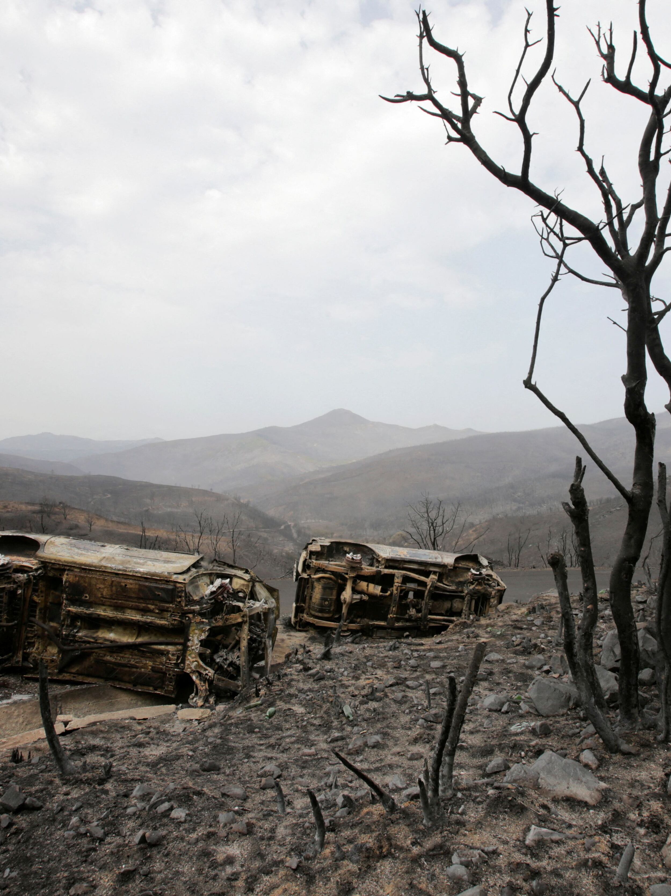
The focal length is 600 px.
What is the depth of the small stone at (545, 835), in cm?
285.2
